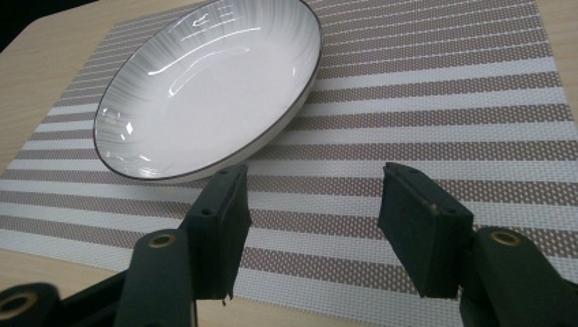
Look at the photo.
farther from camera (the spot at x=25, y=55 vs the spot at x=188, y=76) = The spot at x=25, y=55.
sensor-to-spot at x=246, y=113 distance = 22.3 cm.
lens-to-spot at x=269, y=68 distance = 23.7 cm.
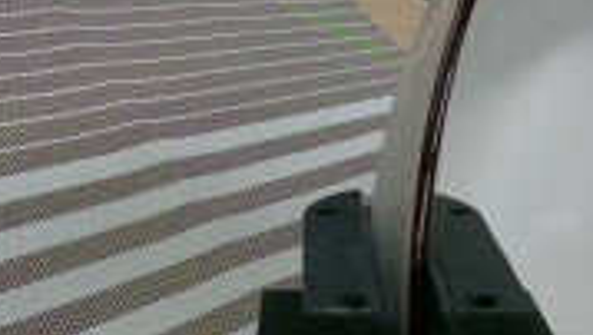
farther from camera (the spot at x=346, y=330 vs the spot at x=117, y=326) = The spot at x=117, y=326.
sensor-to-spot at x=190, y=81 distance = 35.2 cm.
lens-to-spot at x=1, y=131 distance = 28.0 cm.
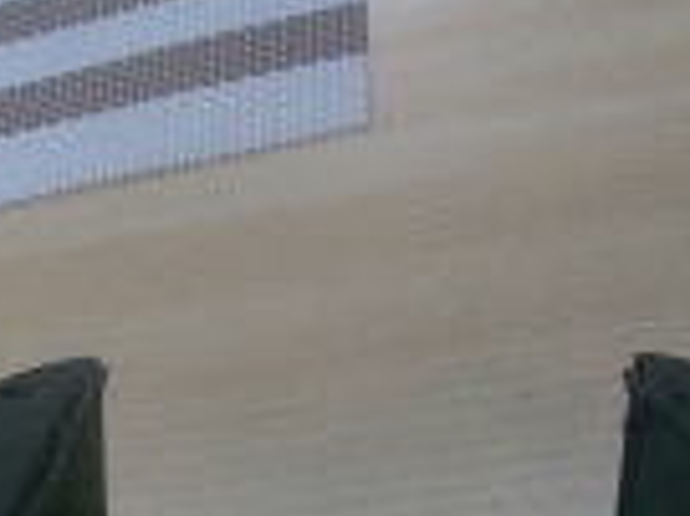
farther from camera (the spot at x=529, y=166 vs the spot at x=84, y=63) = The spot at x=84, y=63.
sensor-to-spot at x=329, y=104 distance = 16.9 cm.
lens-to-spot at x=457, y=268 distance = 14.7 cm.
